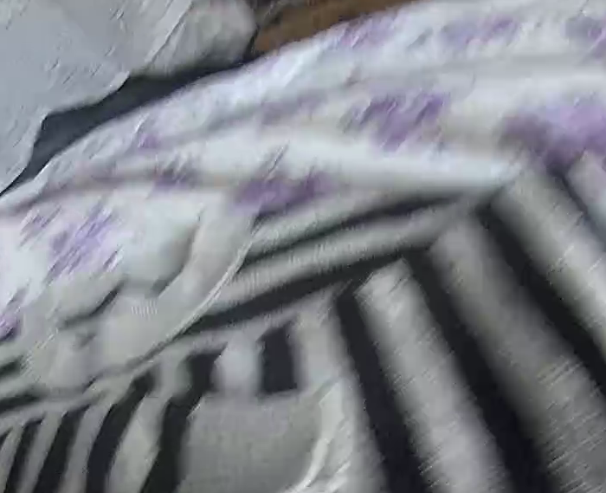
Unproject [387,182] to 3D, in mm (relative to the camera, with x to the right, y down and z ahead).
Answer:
(36, -28, 227)

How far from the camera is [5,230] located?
1.418ft

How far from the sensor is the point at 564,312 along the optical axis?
0.12 metres

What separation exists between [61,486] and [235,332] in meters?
0.09

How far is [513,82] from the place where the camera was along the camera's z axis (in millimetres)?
222

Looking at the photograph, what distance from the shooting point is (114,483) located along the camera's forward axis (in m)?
0.15

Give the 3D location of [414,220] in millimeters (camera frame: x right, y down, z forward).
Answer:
(42, -11, 200)

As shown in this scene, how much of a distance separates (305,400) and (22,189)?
0.42 metres

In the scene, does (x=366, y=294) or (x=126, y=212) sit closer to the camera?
(x=366, y=294)

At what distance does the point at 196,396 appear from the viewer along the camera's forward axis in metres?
0.17

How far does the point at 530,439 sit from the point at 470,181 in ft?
0.39

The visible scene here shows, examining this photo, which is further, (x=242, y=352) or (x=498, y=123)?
(x=498, y=123)

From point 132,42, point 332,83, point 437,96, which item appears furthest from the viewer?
point 132,42

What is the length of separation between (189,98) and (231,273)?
18.4 cm

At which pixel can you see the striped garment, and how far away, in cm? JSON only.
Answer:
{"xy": [457, 393], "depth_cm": 12.9}

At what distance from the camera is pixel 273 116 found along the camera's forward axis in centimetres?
29.8

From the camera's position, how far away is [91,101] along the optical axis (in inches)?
21.60

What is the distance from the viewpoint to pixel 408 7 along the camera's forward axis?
30.3cm
